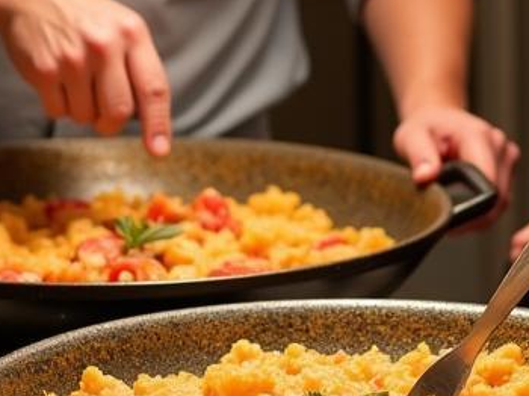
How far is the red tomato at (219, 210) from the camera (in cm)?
190.1
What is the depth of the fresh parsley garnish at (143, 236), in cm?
178.7
